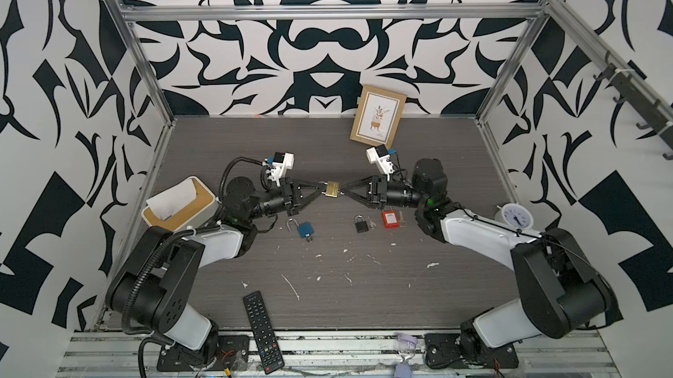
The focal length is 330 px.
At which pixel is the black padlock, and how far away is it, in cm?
(361, 225), 96.3 cm
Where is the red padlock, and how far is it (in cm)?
(390, 219), 96.1 cm
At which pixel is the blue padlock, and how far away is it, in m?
(304, 228), 0.961 m
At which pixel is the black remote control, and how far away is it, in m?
(270, 354), 0.742 m
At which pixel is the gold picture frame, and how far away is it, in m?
(378, 115), 1.118 m
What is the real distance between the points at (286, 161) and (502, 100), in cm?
86.5
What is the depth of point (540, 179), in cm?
98.1
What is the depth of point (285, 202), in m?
0.711
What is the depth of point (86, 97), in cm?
83.8
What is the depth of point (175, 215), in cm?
91.9
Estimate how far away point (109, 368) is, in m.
0.740
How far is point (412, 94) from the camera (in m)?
1.213
